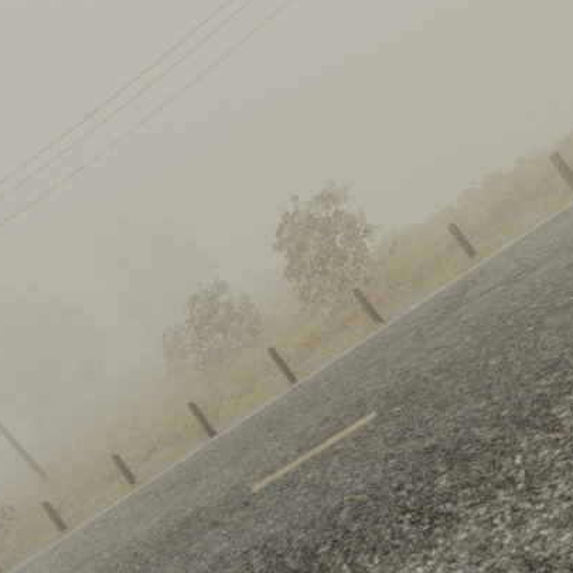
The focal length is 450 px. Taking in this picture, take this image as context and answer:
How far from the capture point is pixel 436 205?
23.4 m

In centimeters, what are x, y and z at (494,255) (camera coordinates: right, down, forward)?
(425, -69, 1006)

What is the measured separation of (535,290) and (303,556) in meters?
4.97

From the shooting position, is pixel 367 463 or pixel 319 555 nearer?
pixel 319 555

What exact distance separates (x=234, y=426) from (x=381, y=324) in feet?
13.6

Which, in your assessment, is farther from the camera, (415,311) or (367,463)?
(415,311)

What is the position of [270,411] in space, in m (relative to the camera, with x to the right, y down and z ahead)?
(-0.40, 2.66, 9.98)

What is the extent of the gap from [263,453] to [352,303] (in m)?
6.94

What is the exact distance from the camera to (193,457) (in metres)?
10.5

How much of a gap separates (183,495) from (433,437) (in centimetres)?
523

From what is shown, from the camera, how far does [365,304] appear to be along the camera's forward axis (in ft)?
36.1

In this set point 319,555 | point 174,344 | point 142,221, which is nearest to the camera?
point 319,555

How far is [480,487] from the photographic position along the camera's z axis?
4580 mm

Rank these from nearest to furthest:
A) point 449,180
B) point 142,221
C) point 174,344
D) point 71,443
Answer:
1. point 174,344
2. point 71,443
3. point 449,180
4. point 142,221

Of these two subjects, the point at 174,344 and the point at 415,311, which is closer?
the point at 415,311

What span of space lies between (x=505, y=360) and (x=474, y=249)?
246 inches

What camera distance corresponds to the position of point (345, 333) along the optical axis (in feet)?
40.0

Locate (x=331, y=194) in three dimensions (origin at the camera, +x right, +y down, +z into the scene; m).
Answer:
(1.36, -2.97, 14.58)

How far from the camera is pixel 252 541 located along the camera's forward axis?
5.94m
